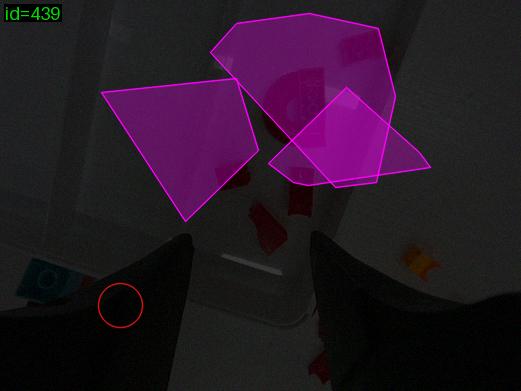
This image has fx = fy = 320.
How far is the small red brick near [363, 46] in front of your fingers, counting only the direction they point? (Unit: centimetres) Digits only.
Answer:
12
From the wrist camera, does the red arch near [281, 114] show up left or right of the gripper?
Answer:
right
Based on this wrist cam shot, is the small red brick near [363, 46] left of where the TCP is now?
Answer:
No.
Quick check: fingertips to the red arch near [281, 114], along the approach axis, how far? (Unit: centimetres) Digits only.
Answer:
9
